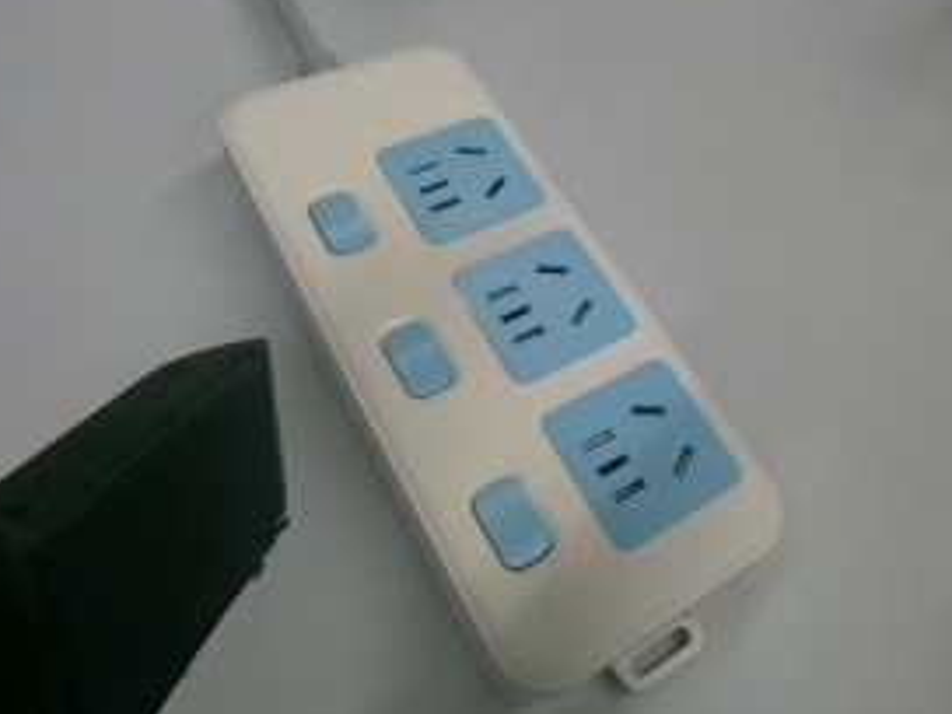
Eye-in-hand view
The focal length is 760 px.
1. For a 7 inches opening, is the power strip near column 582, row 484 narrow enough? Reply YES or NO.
YES
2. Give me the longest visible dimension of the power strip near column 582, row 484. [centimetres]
17.4 centimetres
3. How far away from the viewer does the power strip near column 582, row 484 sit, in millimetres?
161 millimetres
